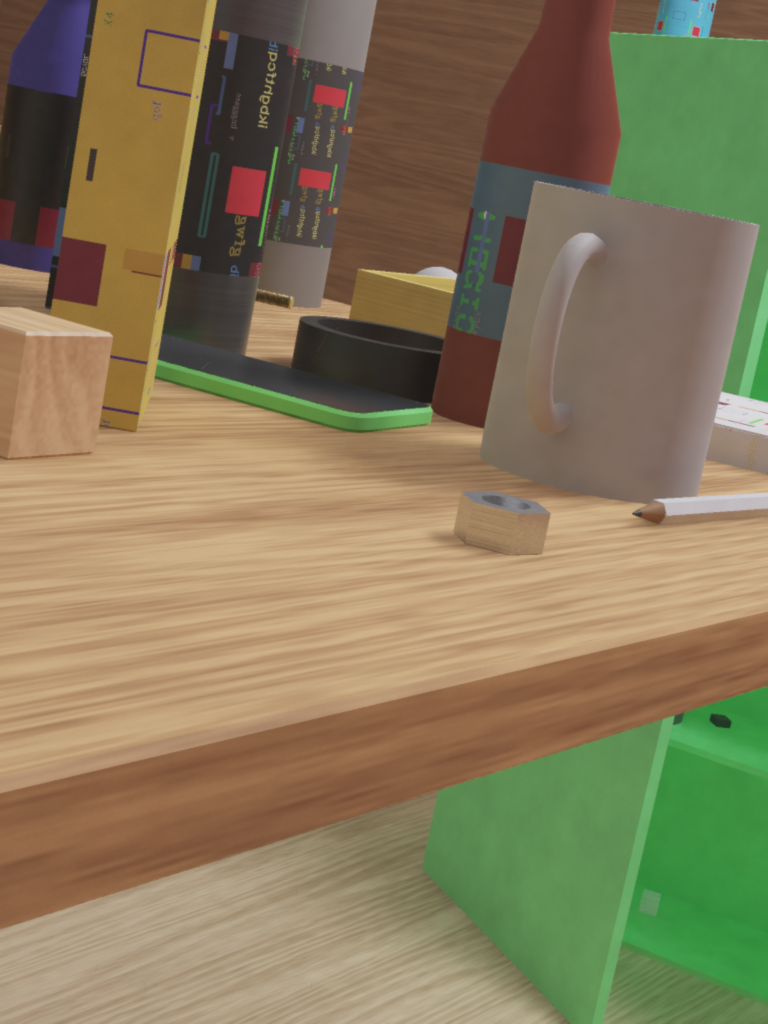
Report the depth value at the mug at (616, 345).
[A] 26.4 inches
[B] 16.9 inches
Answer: A
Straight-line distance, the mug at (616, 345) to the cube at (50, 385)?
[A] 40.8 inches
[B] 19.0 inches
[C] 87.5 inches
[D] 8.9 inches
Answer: D
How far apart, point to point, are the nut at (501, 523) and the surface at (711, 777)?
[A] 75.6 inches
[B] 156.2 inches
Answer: A
